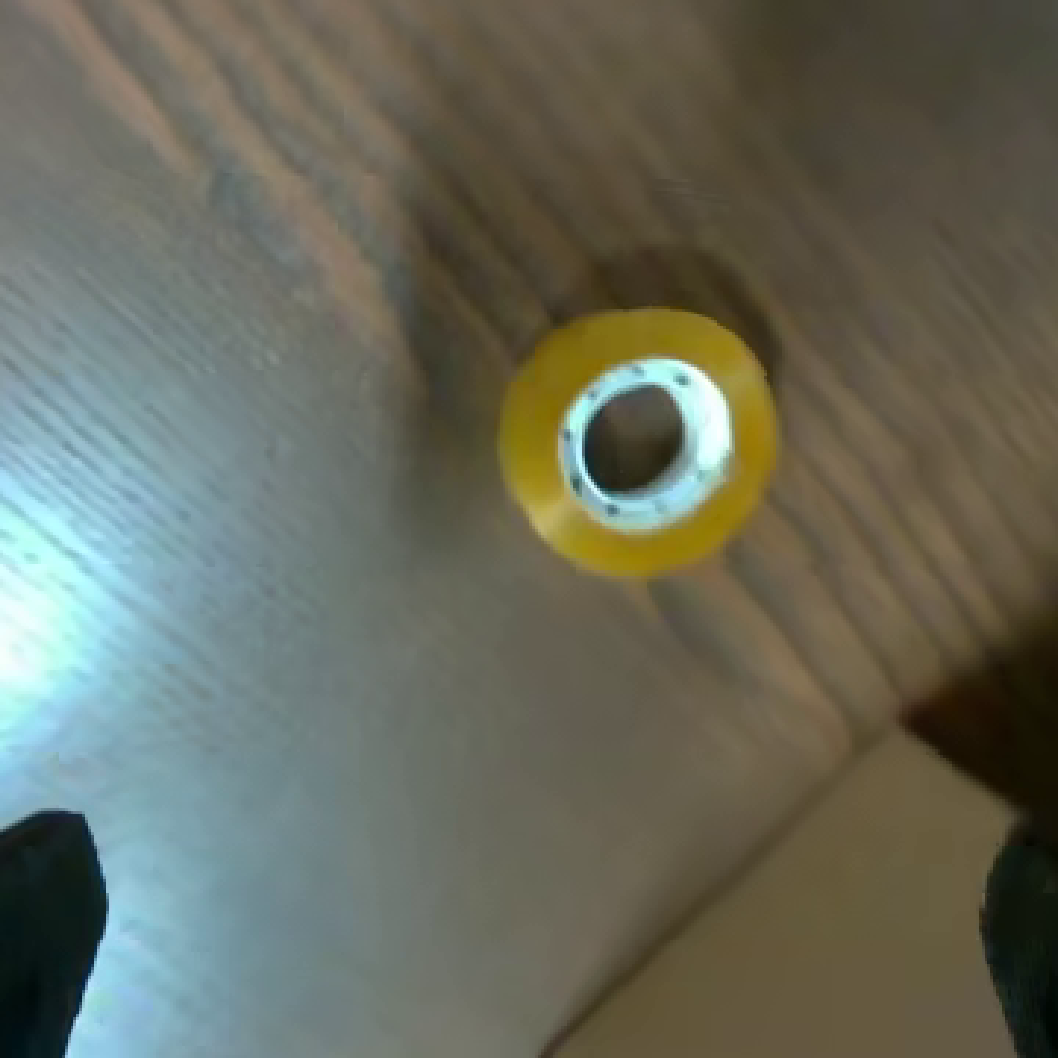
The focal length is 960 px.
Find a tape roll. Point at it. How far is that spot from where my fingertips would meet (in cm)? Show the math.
Where the fingertips would meet: at (527, 868), depth: about 9.5 cm
Tape roll: at (642, 530), depth: about 19.5 cm
Ahead = object depth - fingertip depth = 19.5 - 9.5 = 10.0 cm
Right of the fingertips: about 2.2 cm
Down from the fingertips: about -3.4 cm
Straight-line distance = sqrt(ahead^2 + right^2 + down^2) = sqrt(10.0^2 + 2.2^2 + (-3.4)^2) = 10.8 cm
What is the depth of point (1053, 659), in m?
0.244
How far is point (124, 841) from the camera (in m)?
0.210
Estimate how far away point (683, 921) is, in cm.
24.1
